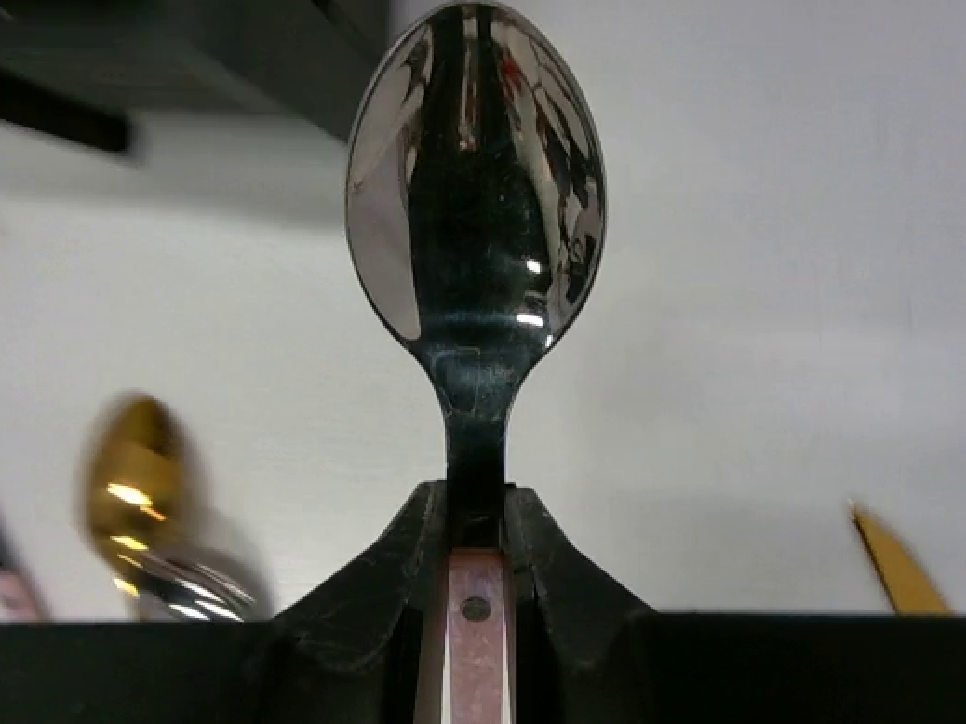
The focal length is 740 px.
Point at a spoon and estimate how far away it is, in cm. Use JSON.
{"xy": [136, 484], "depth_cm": 28.4}
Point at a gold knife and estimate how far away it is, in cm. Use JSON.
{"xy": [911, 589], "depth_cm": 25.6}
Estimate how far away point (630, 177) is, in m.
0.254
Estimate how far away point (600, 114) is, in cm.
25.3
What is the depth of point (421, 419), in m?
0.276
